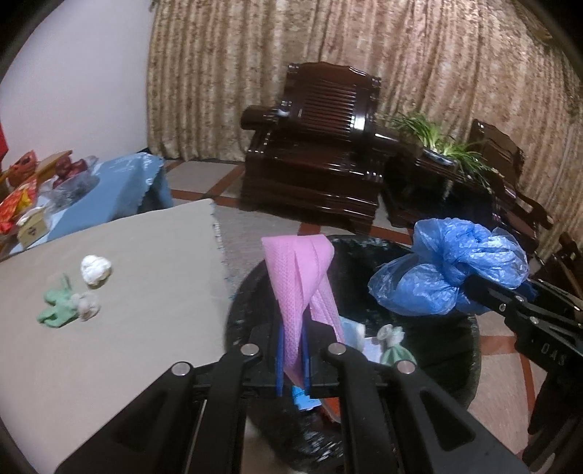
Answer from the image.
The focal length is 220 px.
Input: How far is the blue-covered table located at 109,197 from me, looking through this camera? (in cm) Just the number.
Output: 47.6
Input: Give an estimate of the distance between the spot at 290,437 and the blue-covered table located at 109,197. (in cm) Just the number.
Output: 69.8
Input: What's the z-distance of the folded pink cloth located at 302,288 from the camera? (in cm) Just the number.
Output: 11.3
Input: For the log: distance between the grey table located at 127,346 and the folded pink cloth located at 302,288? (in cm) Just the number.
Output: 25.7
Input: what is distance between the spot at 320,218 and the black-lined trash bin located at 247,292
(in cm) Just the number.
Output: 114.0
Input: distance camera the black-lined trash bin located at 247,292
(in cm) Just the number.
Output: 26.7
Input: Looking at this photo, what's the depth of the grey table located at 127,346? (in cm) Just the number.
Output: 20.8
Input: Is the separation between the spot at 292,346 and the camera under 5.6 centimeters? Write 1 for yes and 0 for no.
Output: 0
